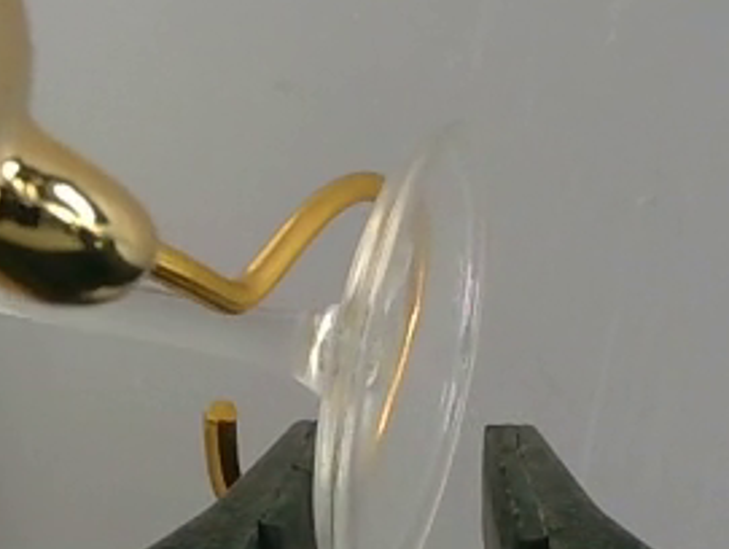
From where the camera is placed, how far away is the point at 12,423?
0.489m

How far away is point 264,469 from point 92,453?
367 mm

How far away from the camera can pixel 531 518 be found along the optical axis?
10.3 centimetres

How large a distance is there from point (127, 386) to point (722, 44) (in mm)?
275

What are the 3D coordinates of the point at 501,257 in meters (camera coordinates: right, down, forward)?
(0.045, -0.006, 0.344)

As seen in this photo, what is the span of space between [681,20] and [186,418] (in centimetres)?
25.0

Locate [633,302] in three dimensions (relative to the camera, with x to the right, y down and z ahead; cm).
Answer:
(8.4, 0.9, 32.5)

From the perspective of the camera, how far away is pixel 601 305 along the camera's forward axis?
331 millimetres

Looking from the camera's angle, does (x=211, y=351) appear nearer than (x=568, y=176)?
No

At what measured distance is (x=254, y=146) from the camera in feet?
1.244

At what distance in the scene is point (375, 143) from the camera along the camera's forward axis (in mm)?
355

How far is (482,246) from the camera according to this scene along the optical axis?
34.3 centimetres

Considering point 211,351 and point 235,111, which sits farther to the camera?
point 211,351

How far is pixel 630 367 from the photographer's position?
33.2cm

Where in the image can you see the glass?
(394, 361)

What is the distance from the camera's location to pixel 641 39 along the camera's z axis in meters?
0.301

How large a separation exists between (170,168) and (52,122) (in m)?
0.057

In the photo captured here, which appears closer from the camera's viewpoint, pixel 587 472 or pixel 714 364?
pixel 714 364
